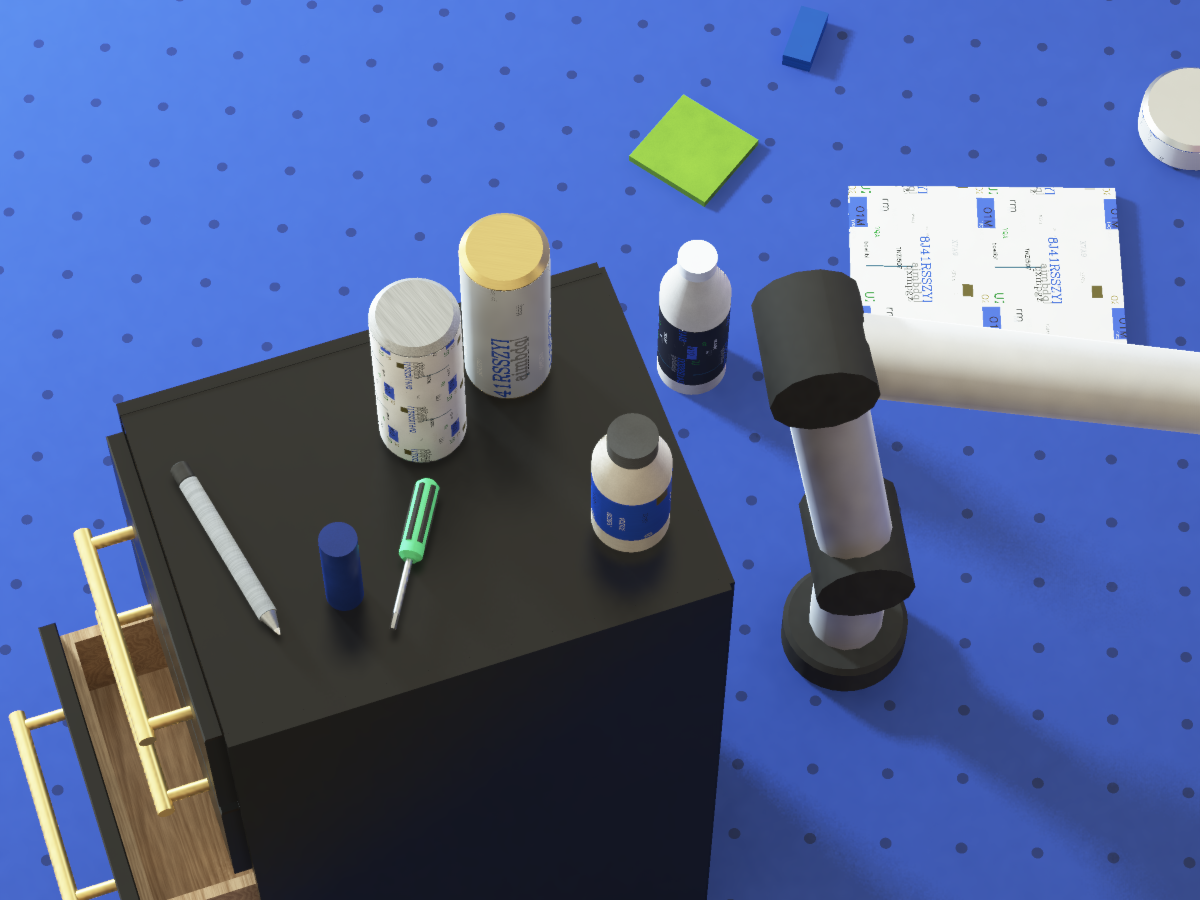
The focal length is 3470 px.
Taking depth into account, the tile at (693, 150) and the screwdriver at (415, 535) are three feet apart.
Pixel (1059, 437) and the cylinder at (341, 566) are three feet apart.
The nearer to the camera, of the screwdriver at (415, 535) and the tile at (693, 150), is the screwdriver.
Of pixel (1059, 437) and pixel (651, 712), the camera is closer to pixel (651, 712).
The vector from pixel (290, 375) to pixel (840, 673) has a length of two feet.
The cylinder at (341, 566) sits seven feet from the camera.
